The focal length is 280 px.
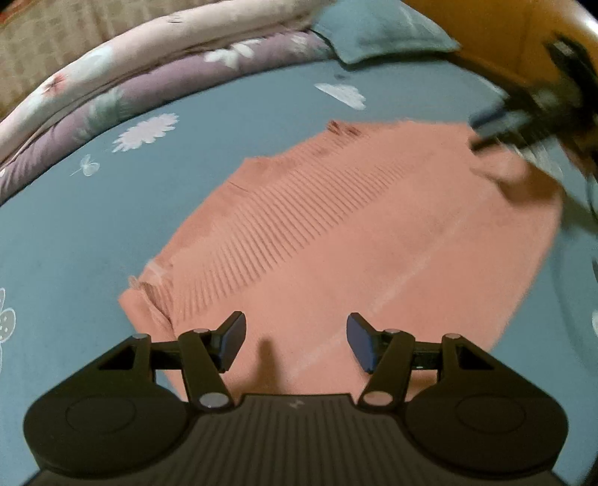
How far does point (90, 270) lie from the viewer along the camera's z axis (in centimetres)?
26.3

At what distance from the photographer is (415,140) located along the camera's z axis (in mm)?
335

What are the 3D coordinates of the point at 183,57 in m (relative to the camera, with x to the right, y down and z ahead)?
(-0.273, -0.472, 0.505)

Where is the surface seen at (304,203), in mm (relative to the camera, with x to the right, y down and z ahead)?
(7, -49, 271)

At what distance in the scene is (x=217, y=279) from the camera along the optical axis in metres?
0.231

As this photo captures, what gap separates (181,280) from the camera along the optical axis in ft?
0.770

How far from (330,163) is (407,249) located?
0.138m

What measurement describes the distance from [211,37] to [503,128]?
2.105ft

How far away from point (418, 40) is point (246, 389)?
0.855 metres

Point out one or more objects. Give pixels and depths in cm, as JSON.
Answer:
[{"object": "blue bed sheet", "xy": [224, 123], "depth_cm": 42.4}, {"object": "orange sweater", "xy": [373, 239], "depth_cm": 23.8}]

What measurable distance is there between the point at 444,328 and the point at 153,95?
0.700 meters

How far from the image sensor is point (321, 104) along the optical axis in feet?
1.425

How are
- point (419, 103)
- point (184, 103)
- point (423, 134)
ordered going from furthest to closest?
1. point (184, 103)
2. point (419, 103)
3. point (423, 134)

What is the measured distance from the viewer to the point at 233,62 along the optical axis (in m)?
0.542

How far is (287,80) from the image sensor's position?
0.527 metres

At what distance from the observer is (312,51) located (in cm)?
58.6

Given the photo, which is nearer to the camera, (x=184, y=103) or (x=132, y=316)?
(x=132, y=316)

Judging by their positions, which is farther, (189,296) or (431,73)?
(431,73)
